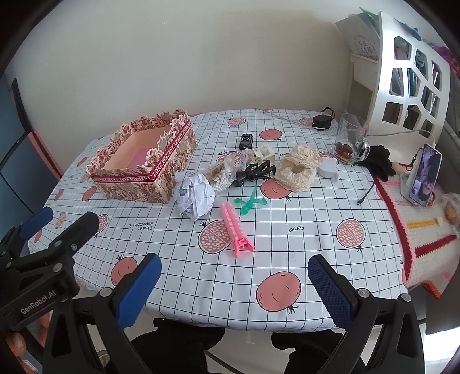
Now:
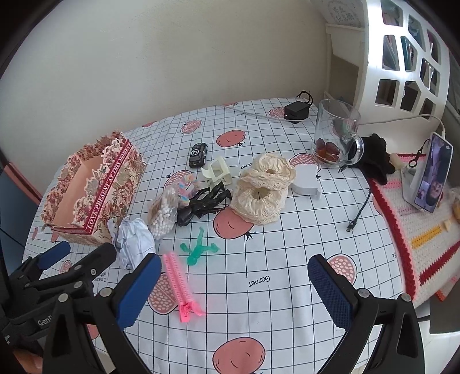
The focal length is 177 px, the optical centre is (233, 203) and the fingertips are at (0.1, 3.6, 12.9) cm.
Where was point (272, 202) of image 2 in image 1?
[306, 176]
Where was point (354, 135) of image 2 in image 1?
[364, 139]
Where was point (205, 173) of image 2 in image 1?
[255, 153]
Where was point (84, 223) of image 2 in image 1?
[151, 170]
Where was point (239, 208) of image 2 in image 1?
[282, 178]
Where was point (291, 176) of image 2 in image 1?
[320, 161]
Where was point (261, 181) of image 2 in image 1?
[300, 160]
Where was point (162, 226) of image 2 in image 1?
[223, 182]
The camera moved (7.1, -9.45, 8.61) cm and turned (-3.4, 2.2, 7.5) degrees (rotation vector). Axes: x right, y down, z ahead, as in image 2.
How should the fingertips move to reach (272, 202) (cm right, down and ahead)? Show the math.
Match in image 1: (306, 176)
Lens distortion: too large to triangulate
Depth ≈ 25.8 cm
Right of the camera ≈ 5.9 cm
Down from the camera ≈ -0.1 cm
From the fingertips = (right, down, depth) − fingertips = (5.9, -0.1, 25.8) − (0.1, 3.6, 12.9) = (5.8, -3.7, 12.9) cm
Between the fingers? no
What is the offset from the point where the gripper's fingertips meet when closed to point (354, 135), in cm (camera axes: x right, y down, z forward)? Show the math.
Match in image 1: (364, 139)
Lens distortion: too large to triangulate
Depth ≈ 22.5 cm
Right of the camera ≈ 20.1 cm
Down from the camera ≈ -11.2 cm
From the fingertips = (right, down, depth) − fingertips = (20.1, -11.2, 22.5) − (0.1, 3.6, 12.9) = (20.0, -14.8, 9.6) cm
Between the fingers? no
